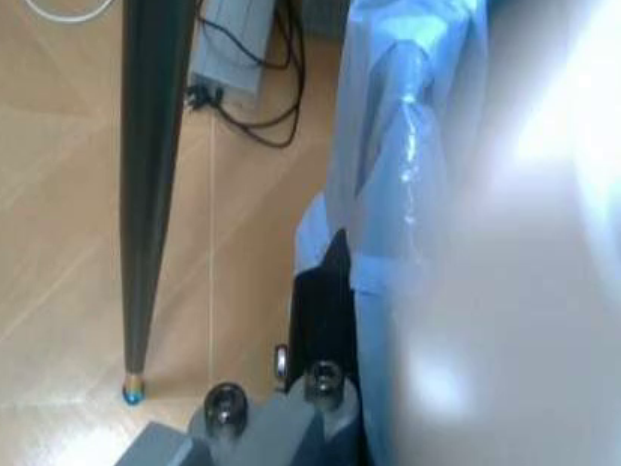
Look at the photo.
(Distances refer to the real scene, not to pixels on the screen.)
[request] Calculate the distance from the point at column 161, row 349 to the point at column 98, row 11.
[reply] roughly 20.7in
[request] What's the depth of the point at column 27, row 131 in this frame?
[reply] roughly 33.6in
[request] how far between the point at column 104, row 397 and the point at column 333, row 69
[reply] roughly 25.9in
